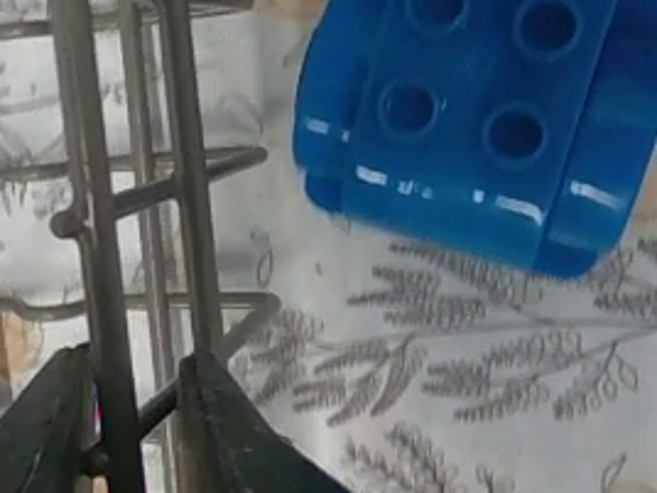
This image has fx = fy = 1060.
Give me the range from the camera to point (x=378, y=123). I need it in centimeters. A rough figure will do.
Approximately 17 cm.
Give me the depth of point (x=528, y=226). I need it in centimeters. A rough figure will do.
17 cm from the camera.
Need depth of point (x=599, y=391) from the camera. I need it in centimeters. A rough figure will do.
Estimated at 21 cm.
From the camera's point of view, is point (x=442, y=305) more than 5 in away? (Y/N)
Y.
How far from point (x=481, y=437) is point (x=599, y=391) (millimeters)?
~24 mm
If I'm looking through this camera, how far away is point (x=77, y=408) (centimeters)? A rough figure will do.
Close to 12 cm.
